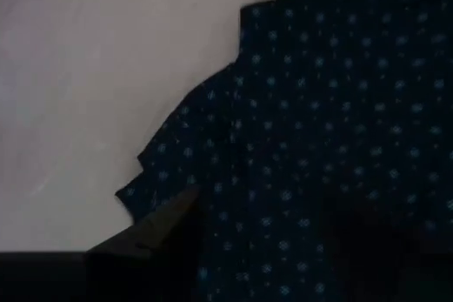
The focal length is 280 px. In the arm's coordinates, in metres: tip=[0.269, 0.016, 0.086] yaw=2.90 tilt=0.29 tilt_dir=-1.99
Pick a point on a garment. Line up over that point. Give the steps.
Garment: pixel (359, 104)
Spot straight below the gripper: (253, 174)
Gap right in the picture ≈ 0.066 m
Gap up in the picture ≈ 0.042 m
Picture right, in the arm's axes = (cos(yaw), sin(yaw)) = (cos(2.90), sin(2.90)) = (-0.971, 0.239)
Picture up, in the arm's axes = (-sin(yaw), cos(yaw)) = (-0.239, -0.971)
Move = gap right × picture right + gap up × picture up = 0.066 × (-0.971, 0.239) + 0.042 × (-0.239, -0.971) = (-0.074, -0.025) m
Goal = tip + move = (0.269, 0.016) + (-0.074, -0.025) = (0.195, -0.009) m
Length of the move = √((-0.074)² + (-0.025)²) = 0.078 m
Lined up before the move (within 0.02 m)? 0.078 ≥ 0.02, so no
